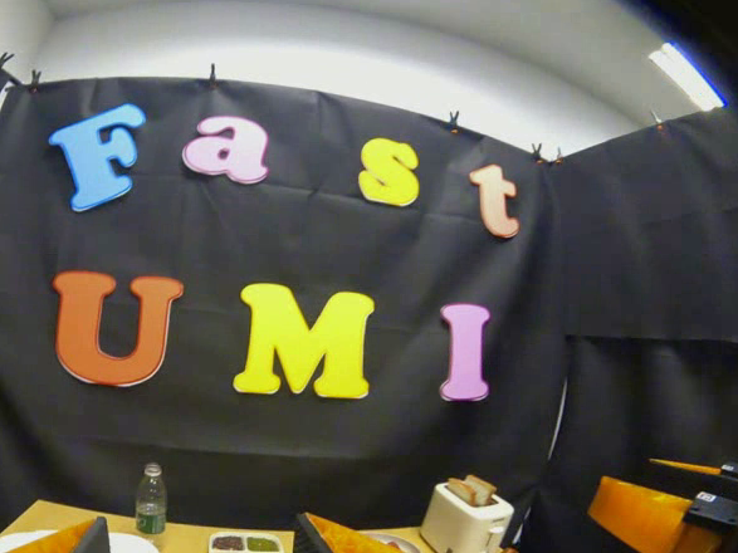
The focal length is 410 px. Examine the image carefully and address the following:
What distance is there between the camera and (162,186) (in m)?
0.869

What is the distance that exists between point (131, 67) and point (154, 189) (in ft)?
1.714

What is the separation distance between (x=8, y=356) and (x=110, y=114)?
0.766 meters

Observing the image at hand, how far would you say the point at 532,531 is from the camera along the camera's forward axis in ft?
2.773

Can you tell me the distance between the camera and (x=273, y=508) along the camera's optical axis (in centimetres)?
81.8

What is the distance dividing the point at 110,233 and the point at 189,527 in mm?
808

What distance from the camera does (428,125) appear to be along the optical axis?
115.0 cm

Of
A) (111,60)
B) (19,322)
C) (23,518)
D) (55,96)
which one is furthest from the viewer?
(111,60)

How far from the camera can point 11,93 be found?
707mm

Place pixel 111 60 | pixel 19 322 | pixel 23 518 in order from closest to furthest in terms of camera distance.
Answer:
1. pixel 23 518
2. pixel 19 322
3. pixel 111 60

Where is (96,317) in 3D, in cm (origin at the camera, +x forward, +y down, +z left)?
(75.0, 8.8, 61.0)

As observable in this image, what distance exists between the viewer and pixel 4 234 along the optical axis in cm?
66.7

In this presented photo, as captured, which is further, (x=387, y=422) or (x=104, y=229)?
(x=387, y=422)

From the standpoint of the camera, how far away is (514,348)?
1.042 meters

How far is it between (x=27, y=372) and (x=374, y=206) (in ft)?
3.219

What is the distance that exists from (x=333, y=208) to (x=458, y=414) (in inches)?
26.45

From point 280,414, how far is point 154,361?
0.336 metres

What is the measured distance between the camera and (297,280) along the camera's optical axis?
3.133ft

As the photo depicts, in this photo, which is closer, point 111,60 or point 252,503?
point 252,503

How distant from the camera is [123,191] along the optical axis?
829 mm

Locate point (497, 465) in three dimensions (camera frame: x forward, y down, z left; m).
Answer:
(0.965, 0.542, -0.401)

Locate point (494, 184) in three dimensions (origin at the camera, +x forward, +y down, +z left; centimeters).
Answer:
(113.8, -31.7, -39.4)

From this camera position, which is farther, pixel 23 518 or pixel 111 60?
pixel 111 60
